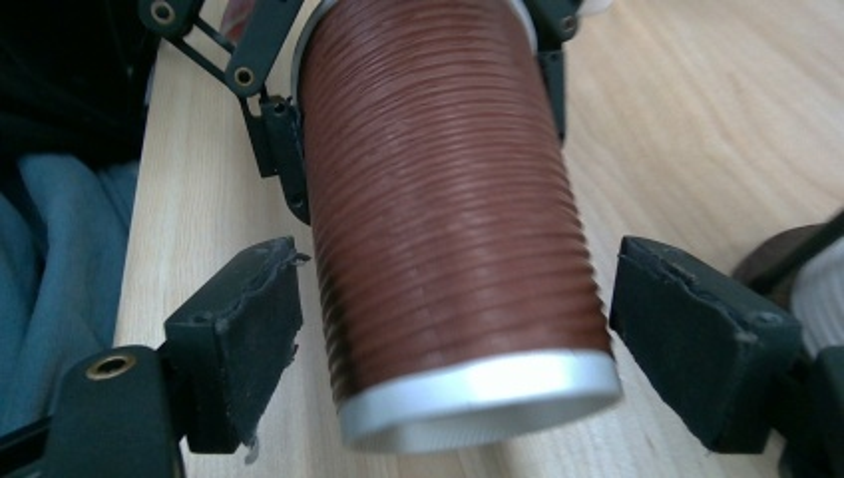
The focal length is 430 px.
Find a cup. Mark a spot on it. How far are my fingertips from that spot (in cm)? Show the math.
Where the fingertips would meet: at (454, 272), depth ≈ 11.2 cm
Cup: at (438, 218), depth ≈ 8.6 cm
Forward = object depth - fingertip depth = 8.6 - 11.2 = -2.6 cm
Right of the fingertips ≈ -0.5 cm
Down from the fingertips ≈ -1.3 cm
Distance = √(forward² + right² + down²) = √((-2.6)² + (-0.5)² + (-1.3)²) = 2.9 cm
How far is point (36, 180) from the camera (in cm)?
22.9
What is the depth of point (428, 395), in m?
0.077
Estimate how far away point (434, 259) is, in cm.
8.4
